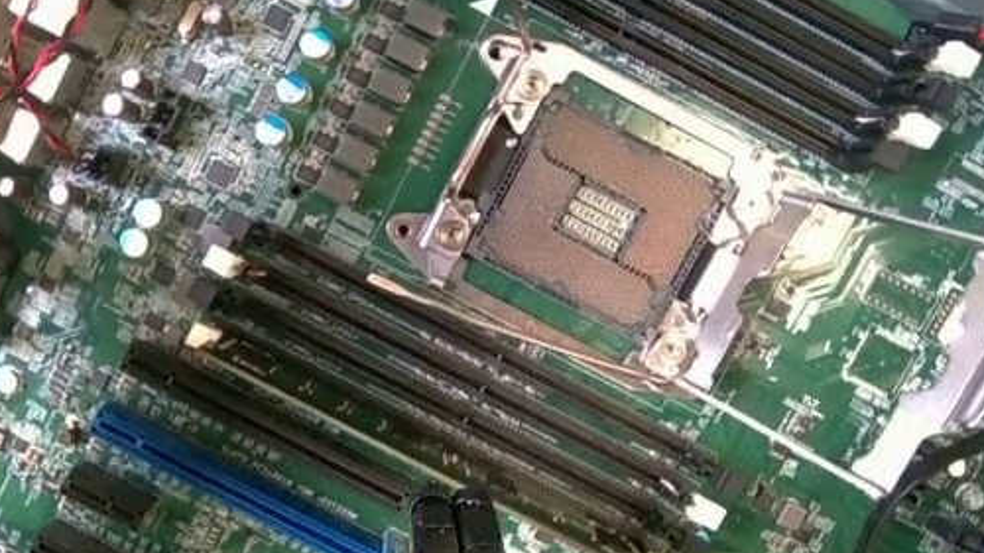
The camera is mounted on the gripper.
Query: Where along the depth axis is the motherboard seen at <260, 58>, counting from the camera?
Result: 0.217 m
Query: Do you know how wide the empty processor socket seen at <603, 215> is?
Result: 0.057 m
Query: Find the depth of the empty processor socket seen at <603, 215>.
Result: 0.218 m
